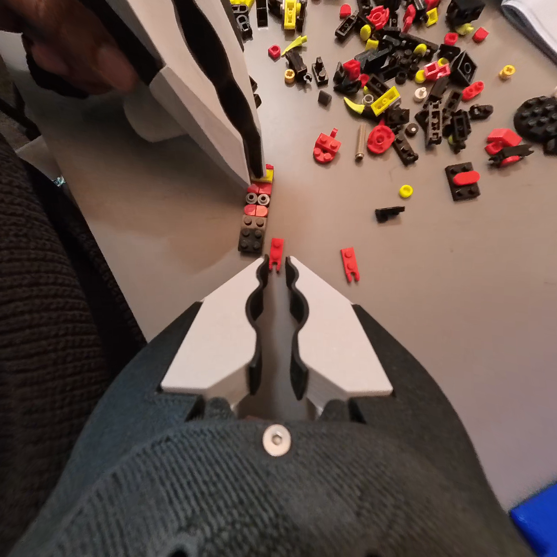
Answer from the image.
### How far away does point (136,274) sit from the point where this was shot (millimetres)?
159 mm.

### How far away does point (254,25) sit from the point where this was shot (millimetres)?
180 mm.

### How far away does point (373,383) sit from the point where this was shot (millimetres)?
65 mm.

